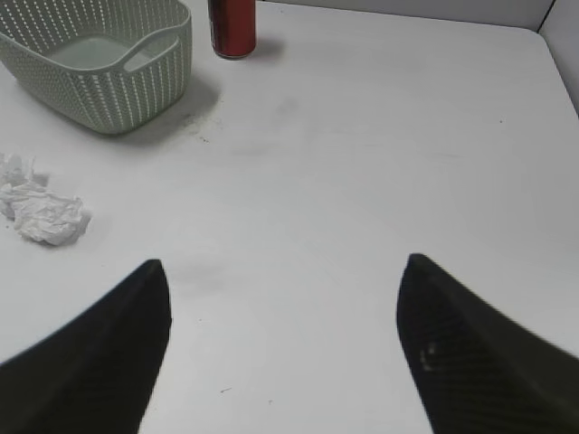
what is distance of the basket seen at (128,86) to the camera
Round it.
0.39 metres

